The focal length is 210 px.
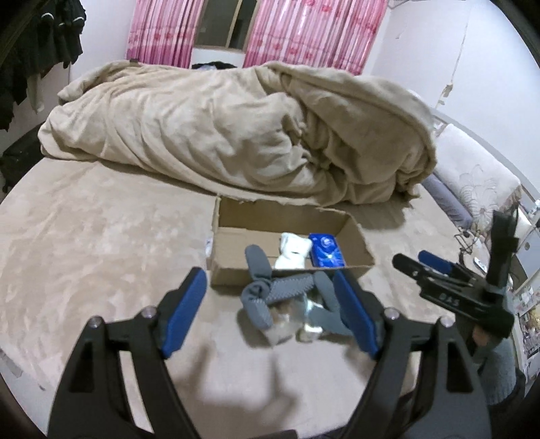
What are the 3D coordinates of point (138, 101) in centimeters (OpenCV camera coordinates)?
(-30.6, -27.6, 35.7)

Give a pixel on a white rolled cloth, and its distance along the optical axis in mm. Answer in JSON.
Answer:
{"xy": [291, 253], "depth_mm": 315}

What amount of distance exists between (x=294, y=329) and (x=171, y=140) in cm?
40.2

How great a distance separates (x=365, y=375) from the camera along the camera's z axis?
0.726ft

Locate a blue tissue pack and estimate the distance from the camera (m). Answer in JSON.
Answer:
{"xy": [326, 252], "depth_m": 0.357}

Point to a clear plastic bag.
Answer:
(299, 319)

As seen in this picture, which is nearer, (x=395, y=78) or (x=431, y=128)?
(x=431, y=128)

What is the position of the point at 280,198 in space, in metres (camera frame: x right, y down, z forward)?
(0.025, -0.045, 0.462)

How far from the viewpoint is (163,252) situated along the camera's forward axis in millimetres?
289

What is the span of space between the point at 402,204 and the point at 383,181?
1.039 feet

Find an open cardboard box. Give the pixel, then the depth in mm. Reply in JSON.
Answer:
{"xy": [354, 243], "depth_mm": 365}

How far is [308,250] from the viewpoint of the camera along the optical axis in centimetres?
33.6

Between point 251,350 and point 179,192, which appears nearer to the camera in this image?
point 251,350

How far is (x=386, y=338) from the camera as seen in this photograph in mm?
61

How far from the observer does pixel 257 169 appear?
410 millimetres

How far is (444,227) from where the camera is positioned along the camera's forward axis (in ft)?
2.261

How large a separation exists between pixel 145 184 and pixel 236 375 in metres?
0.397

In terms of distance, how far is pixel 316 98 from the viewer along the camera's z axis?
370 millimetres

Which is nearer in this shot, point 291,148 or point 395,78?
point 291,148

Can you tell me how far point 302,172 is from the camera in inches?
17.57

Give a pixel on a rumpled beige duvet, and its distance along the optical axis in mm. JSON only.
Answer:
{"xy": [236, 128], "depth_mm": 368}

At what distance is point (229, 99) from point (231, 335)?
44.4cm
